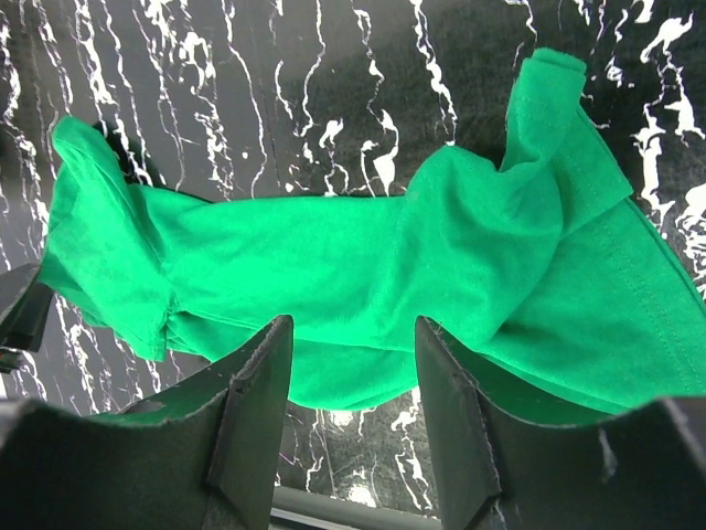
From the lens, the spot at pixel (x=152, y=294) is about 37.1 cm away.
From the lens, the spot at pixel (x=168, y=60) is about 35.9 cm away.
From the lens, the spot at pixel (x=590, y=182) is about 21.2 cm away.
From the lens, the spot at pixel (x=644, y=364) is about 22.0 cm away.
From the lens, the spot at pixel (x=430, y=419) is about 12.3 cm away.
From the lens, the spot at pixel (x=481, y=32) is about 23.9 cm away.
